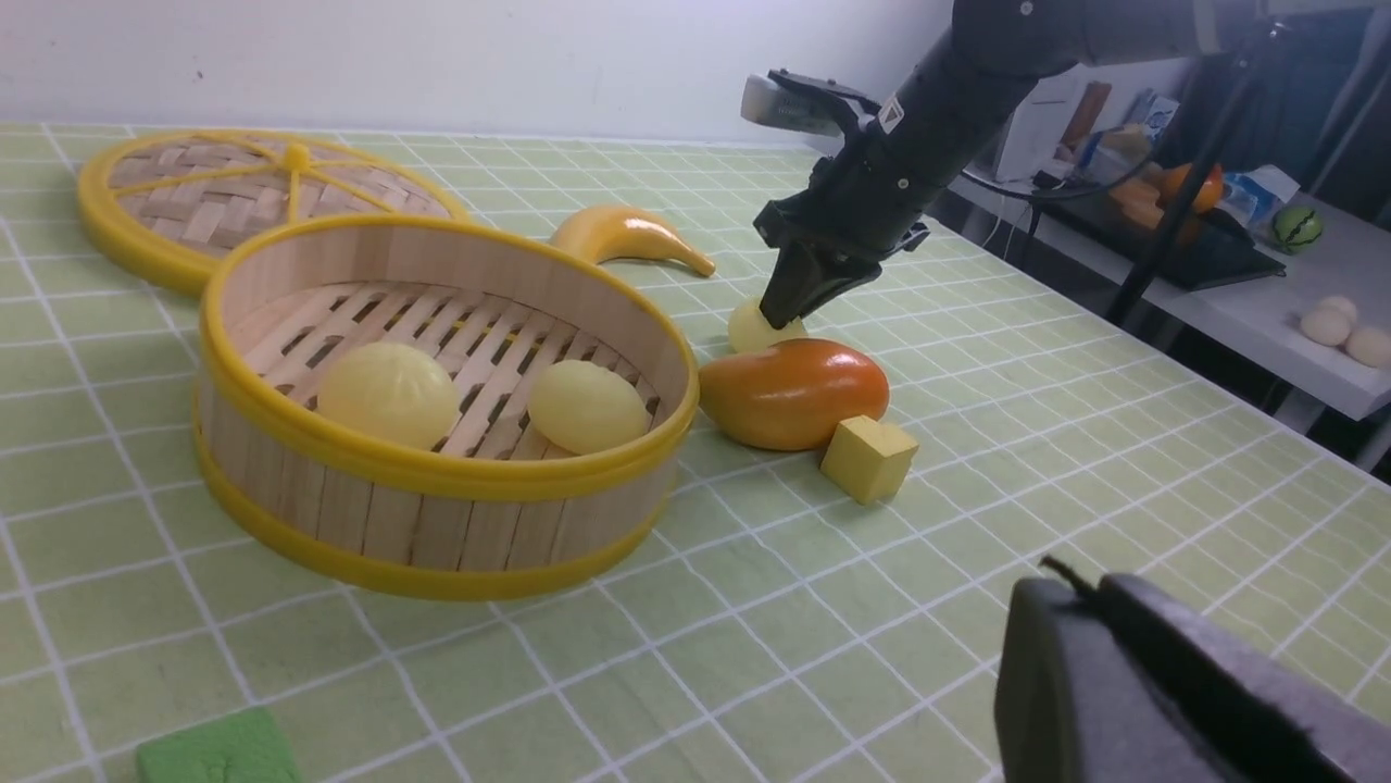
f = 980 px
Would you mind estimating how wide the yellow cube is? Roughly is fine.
~47mm
